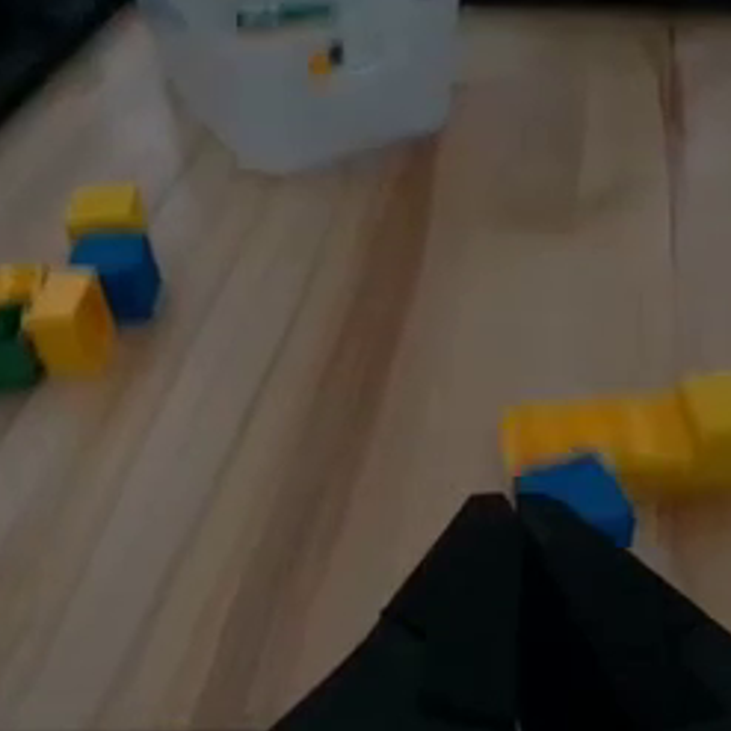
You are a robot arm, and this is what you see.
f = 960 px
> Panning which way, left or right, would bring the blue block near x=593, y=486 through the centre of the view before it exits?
right
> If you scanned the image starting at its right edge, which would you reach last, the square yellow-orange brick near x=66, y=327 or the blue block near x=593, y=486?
the square yellow-orange brick
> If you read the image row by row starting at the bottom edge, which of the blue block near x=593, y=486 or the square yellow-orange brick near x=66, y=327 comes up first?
the blue block
